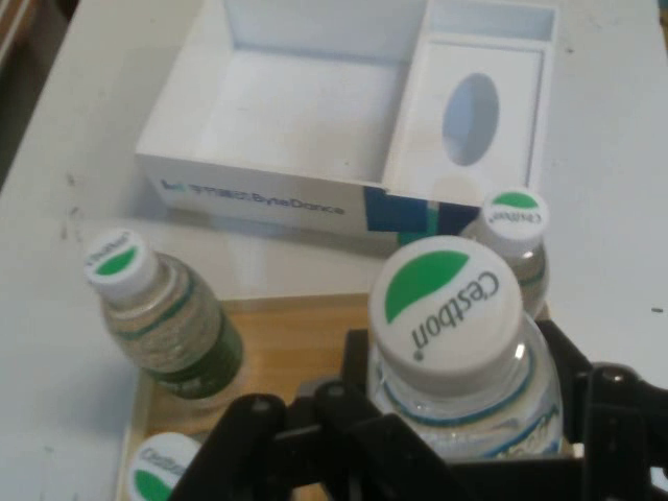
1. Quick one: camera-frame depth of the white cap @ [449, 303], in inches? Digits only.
5.4
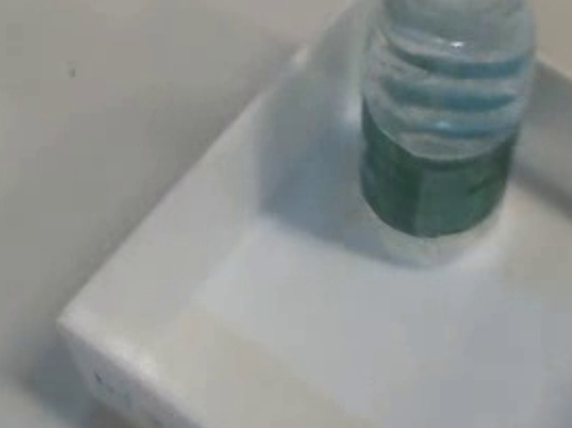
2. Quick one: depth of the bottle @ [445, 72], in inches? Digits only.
16.9
